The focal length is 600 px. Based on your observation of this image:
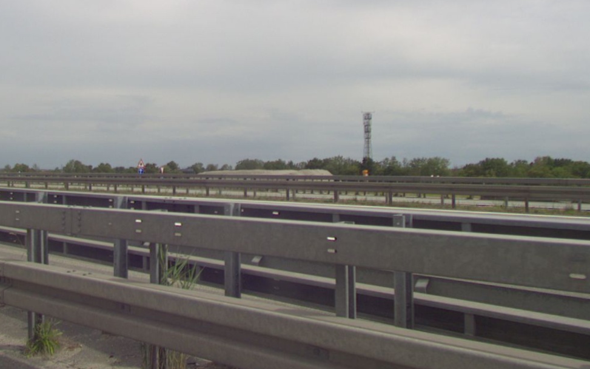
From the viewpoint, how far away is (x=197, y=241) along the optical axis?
11445 mm

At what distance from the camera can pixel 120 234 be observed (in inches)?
495

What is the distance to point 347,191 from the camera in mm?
21442

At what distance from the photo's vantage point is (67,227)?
14.0 meters

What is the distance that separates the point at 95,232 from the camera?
510 inches

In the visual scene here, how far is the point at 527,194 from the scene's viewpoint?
60.8 ft

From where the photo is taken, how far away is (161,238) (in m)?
11.9

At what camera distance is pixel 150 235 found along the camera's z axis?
12324 mm

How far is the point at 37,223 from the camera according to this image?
1488 centimetres
